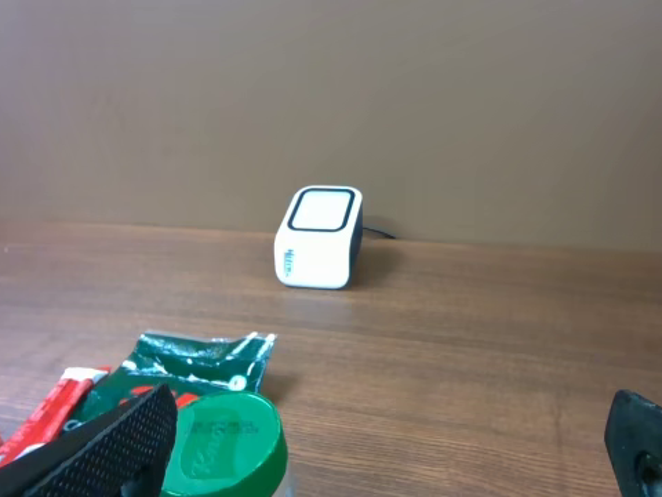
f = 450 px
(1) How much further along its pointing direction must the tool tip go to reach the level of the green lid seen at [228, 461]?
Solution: 79 mm
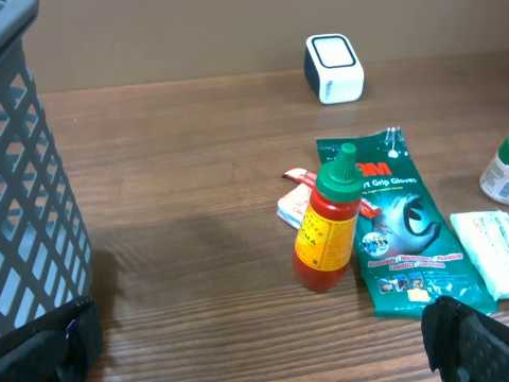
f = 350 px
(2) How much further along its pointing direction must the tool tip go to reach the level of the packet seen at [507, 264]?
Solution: 234 mm
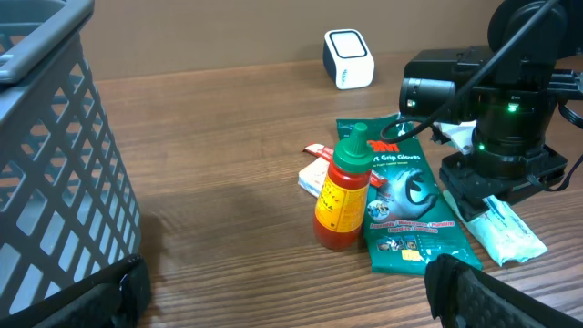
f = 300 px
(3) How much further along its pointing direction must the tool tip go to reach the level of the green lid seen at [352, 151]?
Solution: 193 mm
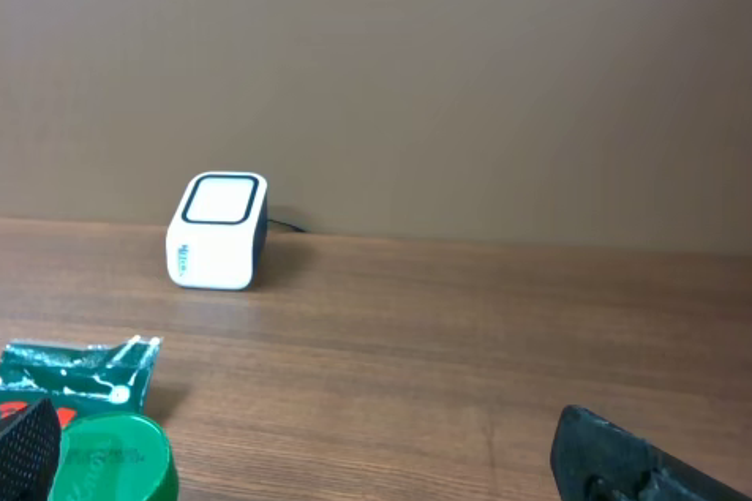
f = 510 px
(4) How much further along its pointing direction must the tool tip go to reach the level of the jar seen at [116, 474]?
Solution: 45 mm
